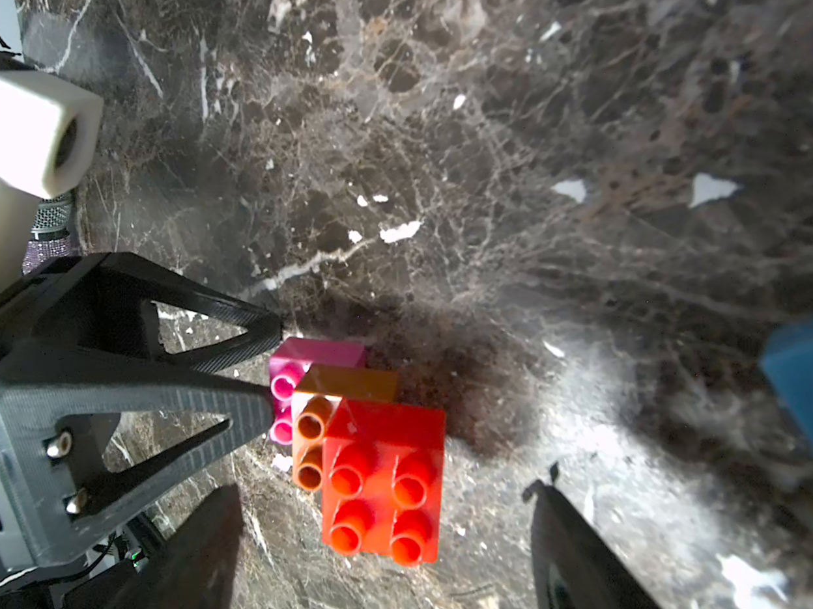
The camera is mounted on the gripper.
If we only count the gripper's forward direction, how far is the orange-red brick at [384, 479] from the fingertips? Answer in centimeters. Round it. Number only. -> 2
